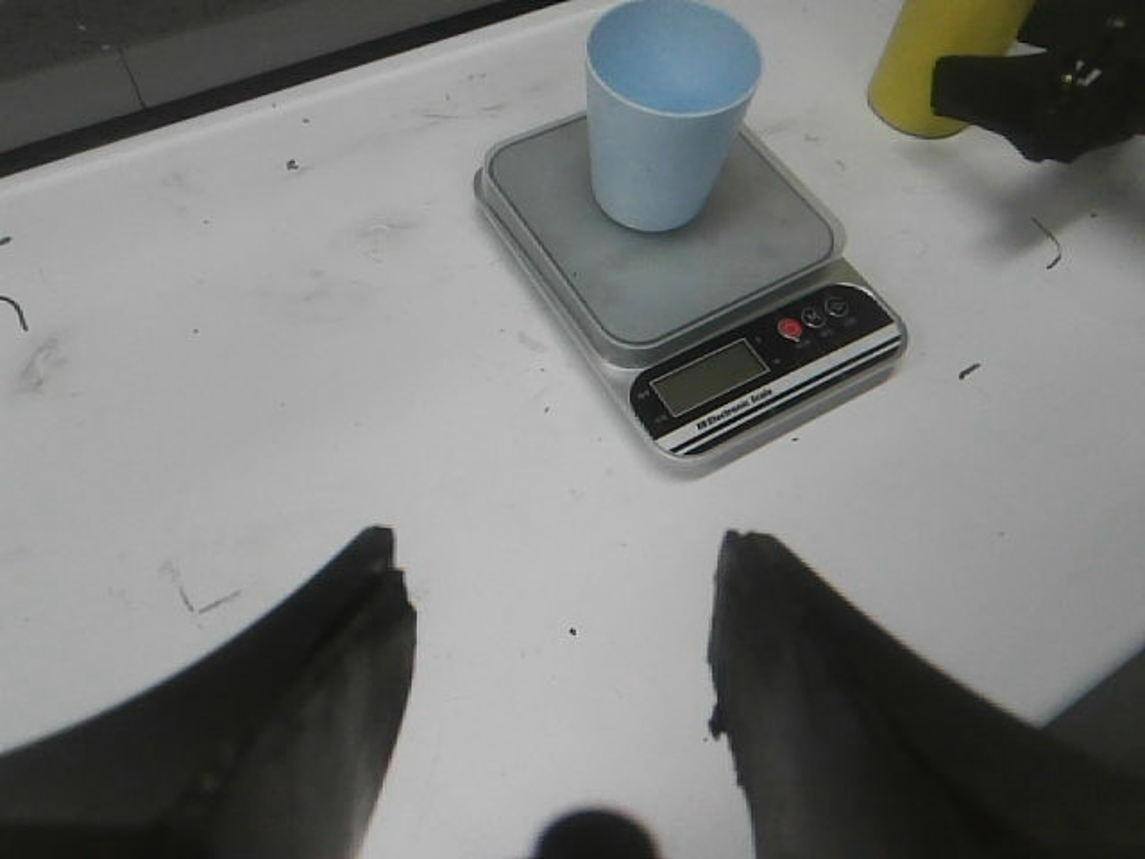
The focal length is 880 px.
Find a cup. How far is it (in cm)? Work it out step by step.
Position in the image: (673, 63)
Edge pixels: (587, 116), (743, 116)
Size in pixels = 743 − 587 = 156 px
True size ≈ 6.7 cm
Distance from the camera = focal length × true size / size in pixels = 880 × 6.7 / 156 = 37.8 cm
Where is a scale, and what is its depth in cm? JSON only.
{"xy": [729, 326], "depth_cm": 41.8}
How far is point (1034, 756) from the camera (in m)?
0.07
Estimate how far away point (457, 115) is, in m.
0.52
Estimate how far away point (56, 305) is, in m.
0.43
